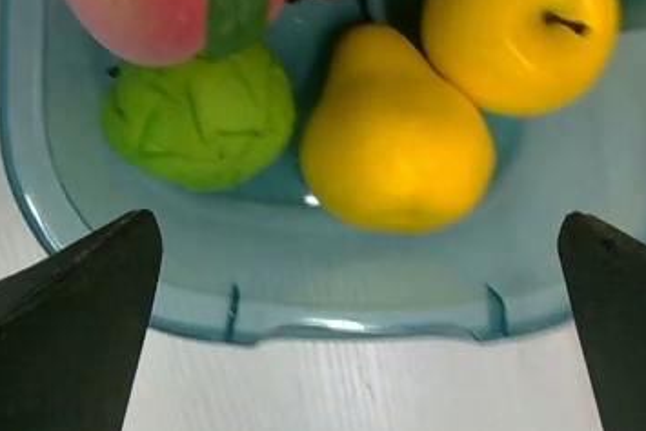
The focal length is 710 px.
> Figure out whether the blue tray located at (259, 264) lies left or right of the hand.
(A) right
(B) left
B
> Figure out whether the yellow pear located at (397, 155) lies left or right of the hand.
(A) left
(B) right
B
> How much further along its pointing direction must the tool tip go to reach the level of the blue tray?
(A) 37 millimetres
(B) 58 millimetres
B
> How far forward until the jaws are level with the yellow pear located at (397, 155)?
(A) 20 millimetres
(B) 41 millimetres
(C) 85 millimetres
(D) 173 millimetres
C
